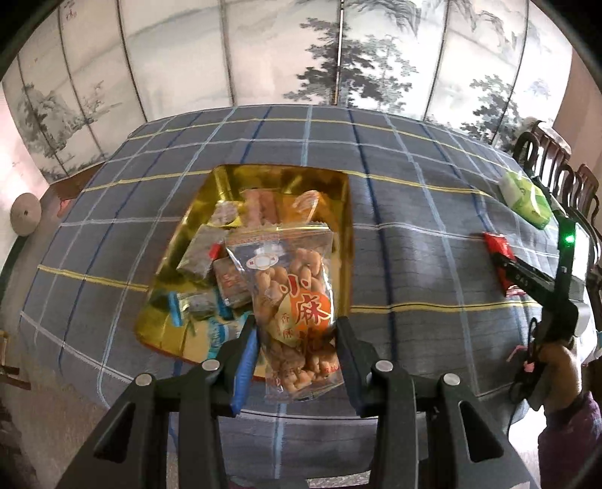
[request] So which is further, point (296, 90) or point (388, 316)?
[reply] Point (296, 90)
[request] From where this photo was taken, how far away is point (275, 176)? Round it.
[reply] About 28 centimetres
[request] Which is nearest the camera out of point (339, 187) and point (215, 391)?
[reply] Point (215, 391)
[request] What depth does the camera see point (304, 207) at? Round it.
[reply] About 24 centimetres
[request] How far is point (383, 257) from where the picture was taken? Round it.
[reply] About 25 centimetres
